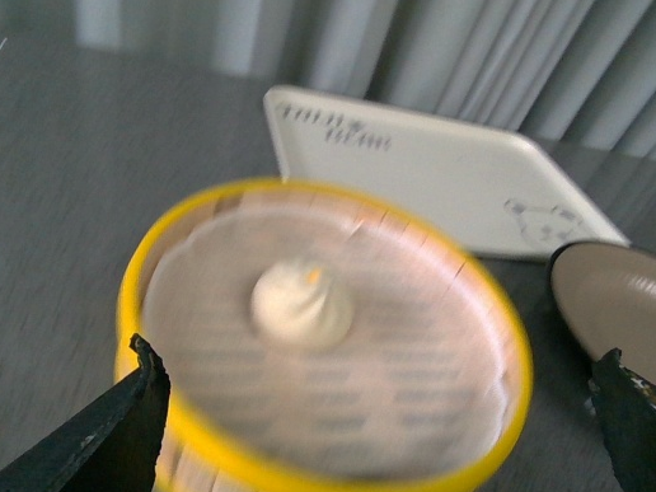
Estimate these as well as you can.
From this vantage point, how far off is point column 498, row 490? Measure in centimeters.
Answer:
28.0 centimeters
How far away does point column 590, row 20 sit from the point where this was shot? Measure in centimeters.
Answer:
70.3 centimeters
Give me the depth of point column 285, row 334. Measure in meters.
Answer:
0.273 meters
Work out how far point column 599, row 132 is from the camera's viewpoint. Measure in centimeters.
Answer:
81.7 centimeters
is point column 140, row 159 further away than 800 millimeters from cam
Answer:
Nope
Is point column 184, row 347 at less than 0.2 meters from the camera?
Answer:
Nope
